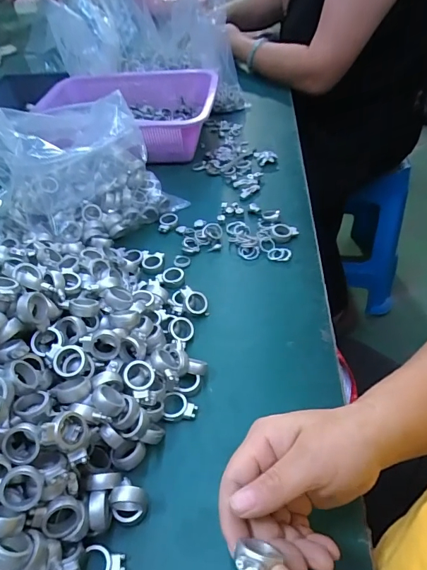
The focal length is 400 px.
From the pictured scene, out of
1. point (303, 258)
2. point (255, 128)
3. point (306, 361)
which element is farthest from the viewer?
point (255, 128)

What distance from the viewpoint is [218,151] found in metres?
0.661

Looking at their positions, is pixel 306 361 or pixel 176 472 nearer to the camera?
pixel 176 472

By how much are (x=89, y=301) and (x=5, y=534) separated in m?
0.195

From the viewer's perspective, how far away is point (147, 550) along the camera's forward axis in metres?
0.278

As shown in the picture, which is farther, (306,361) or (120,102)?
(120,102)

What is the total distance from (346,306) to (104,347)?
978 millimetres

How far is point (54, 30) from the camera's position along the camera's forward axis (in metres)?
0.769

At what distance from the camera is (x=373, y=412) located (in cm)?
26.1

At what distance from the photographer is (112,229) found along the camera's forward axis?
0.518 metres

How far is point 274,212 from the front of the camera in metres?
0.537

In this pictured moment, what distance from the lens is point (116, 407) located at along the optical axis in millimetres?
294

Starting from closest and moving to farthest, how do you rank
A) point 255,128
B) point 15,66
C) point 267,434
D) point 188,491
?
point 267,434
point 188,491
point 255,128
point 15,66

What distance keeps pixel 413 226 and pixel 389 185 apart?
563mm

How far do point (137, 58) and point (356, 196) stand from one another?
59.8cm

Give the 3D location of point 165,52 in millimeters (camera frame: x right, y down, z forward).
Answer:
(-94, -448, 793)

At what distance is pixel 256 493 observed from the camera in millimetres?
227

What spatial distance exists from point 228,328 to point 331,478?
0.209 meters

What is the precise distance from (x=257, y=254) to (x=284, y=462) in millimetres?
296

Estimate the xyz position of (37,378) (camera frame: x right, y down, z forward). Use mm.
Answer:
(-137, 73, 304)

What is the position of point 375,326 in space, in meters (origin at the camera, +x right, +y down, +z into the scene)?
(0.510, 0.133, 1.287)

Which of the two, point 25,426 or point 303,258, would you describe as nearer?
point 25,426

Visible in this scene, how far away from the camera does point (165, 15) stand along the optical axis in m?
0.848
